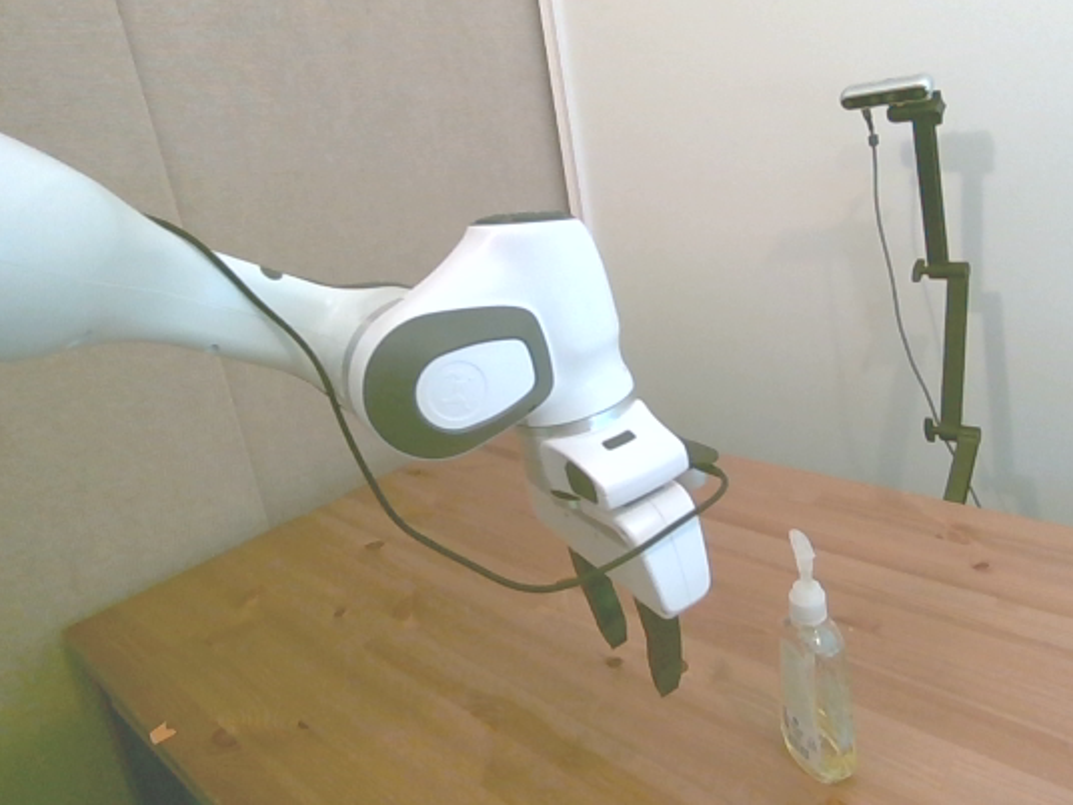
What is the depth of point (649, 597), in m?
0.492
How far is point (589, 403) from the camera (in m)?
0.498
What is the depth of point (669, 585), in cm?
47.5
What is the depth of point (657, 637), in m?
0.530
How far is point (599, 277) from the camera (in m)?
0.498
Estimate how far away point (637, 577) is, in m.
0.499
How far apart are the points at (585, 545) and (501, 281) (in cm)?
21.4
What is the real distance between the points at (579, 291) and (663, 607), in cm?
20.0
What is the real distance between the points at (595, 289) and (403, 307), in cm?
11.6
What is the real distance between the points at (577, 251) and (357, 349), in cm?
14.2
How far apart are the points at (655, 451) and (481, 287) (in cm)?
14.6
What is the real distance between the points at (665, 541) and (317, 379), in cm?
25.3
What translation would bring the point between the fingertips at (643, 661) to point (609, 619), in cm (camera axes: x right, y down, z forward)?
-2.7, -2.2, 2.7
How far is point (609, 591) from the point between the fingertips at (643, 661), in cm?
5.8
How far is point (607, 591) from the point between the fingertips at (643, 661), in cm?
5.8
